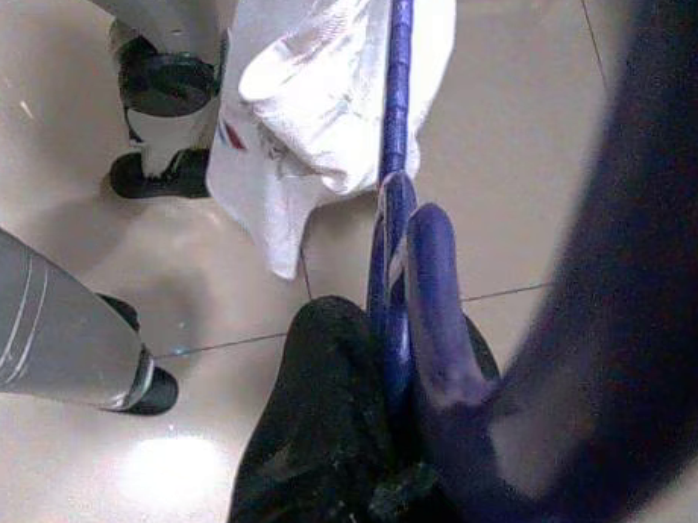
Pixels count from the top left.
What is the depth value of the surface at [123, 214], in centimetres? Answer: 77.4 cm
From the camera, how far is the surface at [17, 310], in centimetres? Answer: 26.8 cm
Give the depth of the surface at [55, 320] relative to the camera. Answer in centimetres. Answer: 29.8 cm
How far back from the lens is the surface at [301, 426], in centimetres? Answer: 6.3 cm
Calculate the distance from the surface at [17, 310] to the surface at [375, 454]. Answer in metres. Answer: 0.256 m
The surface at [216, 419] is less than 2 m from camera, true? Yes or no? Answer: Yes
